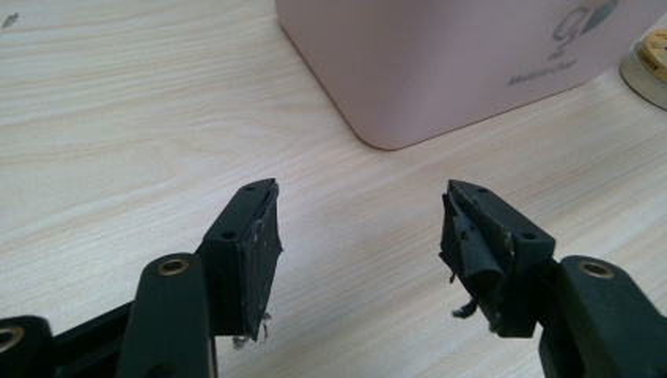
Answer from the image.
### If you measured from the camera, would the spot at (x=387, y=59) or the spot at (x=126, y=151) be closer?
The spot at (x=387, y=59) is closer.

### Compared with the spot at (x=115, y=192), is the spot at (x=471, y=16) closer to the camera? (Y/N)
Y

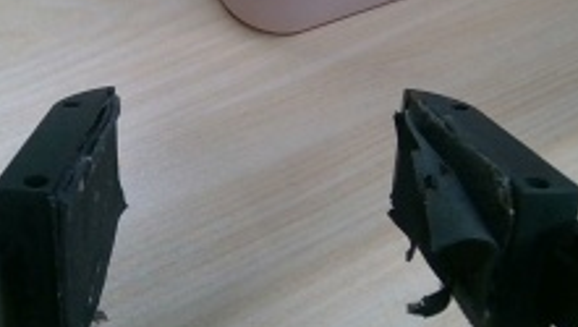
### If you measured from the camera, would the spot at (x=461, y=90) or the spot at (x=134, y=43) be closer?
The spot at (x=134, y=43) is closer.

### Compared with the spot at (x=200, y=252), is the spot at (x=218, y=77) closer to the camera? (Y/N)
N

